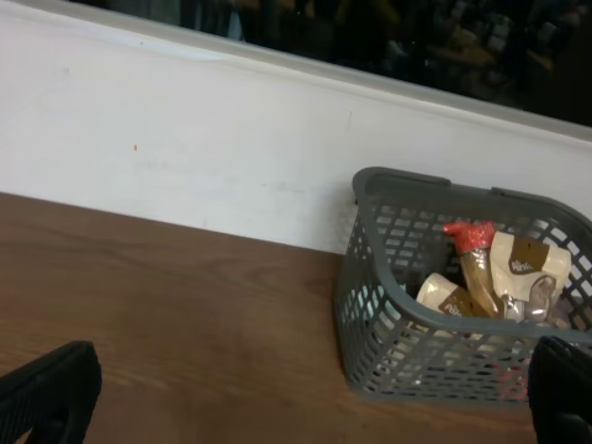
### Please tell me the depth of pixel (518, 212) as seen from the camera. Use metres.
approx. 0.714 m

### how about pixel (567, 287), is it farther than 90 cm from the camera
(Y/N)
N

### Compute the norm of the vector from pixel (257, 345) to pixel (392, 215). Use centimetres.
approx. 32.0 cm

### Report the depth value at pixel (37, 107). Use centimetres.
approx. 68.1 cm

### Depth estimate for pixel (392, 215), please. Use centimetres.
approx. 69.4 cm

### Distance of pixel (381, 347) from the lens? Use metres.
approx. 0.532 m

